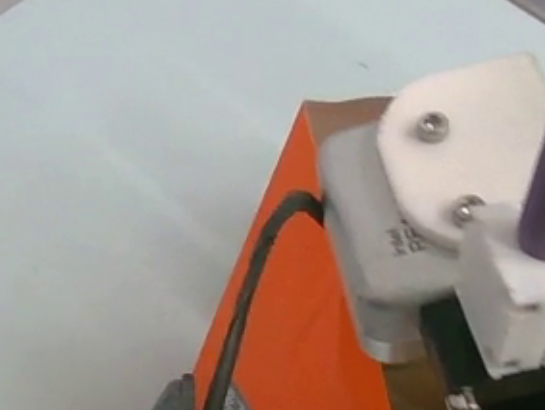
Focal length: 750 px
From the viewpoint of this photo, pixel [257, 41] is 639 millimetres away.
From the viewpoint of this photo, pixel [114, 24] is 614 millimetres away.
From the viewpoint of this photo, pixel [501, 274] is 112 millimetres away.
